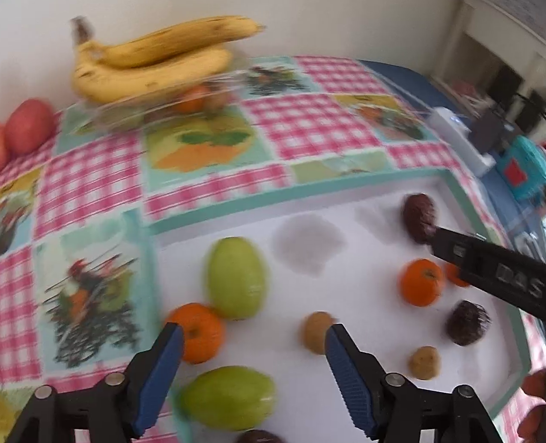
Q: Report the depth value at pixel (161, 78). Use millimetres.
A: 208
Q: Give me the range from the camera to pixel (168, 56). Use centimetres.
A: 23.3
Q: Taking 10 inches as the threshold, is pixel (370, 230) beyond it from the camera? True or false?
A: False
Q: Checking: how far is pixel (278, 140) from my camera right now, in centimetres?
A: 24.7
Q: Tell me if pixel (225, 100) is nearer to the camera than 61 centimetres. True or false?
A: True
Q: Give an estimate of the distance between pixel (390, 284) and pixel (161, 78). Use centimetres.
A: 27.0
